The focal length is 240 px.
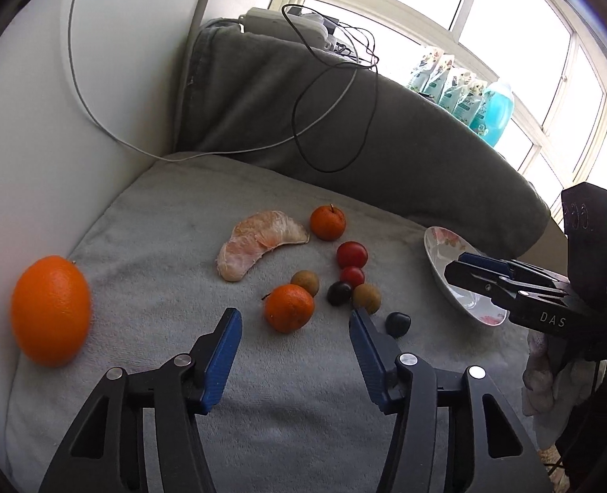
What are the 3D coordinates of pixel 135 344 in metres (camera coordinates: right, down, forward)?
(-0.113, 0.066, 0.126)

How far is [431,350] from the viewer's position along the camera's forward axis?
208mm

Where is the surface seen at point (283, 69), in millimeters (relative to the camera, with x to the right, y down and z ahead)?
(-24, -232, 256)

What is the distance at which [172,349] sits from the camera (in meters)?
0.135

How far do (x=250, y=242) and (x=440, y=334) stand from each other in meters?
0.224

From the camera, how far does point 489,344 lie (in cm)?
23.8

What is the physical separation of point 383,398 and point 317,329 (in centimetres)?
12.8

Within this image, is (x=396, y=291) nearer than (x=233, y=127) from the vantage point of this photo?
Yes

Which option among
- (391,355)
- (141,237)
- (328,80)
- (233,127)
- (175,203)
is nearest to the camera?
(391,355)

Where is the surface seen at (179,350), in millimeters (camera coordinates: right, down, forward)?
(-82, 69, 137)

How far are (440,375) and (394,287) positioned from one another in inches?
7.90

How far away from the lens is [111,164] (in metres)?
0.186

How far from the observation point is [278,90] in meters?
0.276

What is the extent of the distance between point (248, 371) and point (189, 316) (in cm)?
5.8

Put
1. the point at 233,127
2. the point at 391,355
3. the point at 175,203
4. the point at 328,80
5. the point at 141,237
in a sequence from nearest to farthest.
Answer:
the point at 391,355 → the point at 141,237 → the point at 175,203 → the point at 328,80 → the point at 233,127

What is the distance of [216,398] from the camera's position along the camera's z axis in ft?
0.226

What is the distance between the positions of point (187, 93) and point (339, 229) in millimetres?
274

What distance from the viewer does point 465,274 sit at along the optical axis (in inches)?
6.06

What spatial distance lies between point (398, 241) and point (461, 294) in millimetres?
122

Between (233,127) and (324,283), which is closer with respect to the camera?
(324,283)

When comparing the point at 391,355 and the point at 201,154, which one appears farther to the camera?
the point at 201,154

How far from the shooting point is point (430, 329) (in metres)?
0.229

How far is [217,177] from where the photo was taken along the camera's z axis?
0.949 ft
